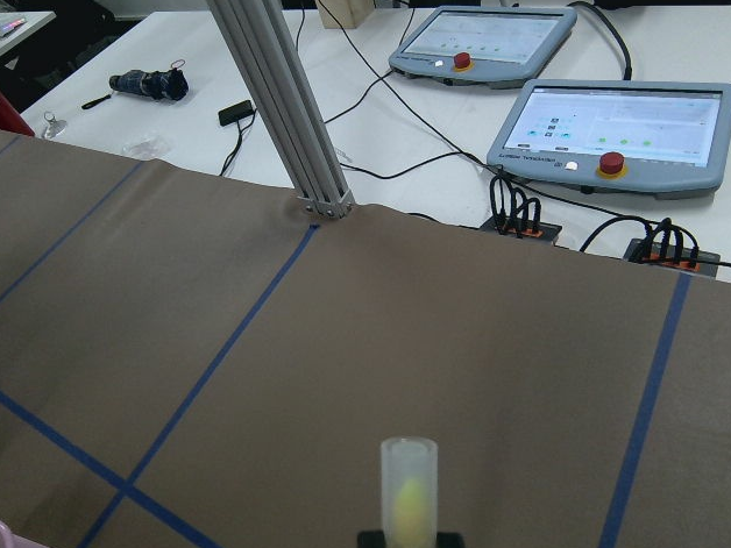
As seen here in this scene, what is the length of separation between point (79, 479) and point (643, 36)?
1055mm

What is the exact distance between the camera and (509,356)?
493 millimetres

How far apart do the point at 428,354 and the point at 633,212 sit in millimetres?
364

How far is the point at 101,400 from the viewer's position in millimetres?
588

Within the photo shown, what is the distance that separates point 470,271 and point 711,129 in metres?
0.41

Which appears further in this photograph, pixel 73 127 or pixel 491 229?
pixel 73 127

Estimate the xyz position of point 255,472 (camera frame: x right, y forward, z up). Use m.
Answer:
(-0.099, 0.486, -0.180)

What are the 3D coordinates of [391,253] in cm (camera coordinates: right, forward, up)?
(3.0, 61.2, 2.4)

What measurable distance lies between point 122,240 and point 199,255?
149 mm

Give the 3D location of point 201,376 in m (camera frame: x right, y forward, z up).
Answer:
(-0.174, 0.573, -0.109)

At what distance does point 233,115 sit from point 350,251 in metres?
0.62

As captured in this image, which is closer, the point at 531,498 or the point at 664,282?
the point at 531,498

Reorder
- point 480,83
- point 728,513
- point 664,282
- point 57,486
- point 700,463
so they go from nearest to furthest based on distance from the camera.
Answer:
point 728,513 < point 700,463 < point 664,282 < point 57,486 < point 480,83

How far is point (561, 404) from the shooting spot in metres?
0.45

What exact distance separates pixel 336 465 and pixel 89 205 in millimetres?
629

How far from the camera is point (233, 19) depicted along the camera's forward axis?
499 mm

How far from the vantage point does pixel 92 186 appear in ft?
2.91

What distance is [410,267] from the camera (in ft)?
1.94

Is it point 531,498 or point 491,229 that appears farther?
point 491,229

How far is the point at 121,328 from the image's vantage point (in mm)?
654

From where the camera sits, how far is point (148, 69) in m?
1.40

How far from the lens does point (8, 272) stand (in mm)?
793

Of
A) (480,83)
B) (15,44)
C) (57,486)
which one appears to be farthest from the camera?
(15,44)
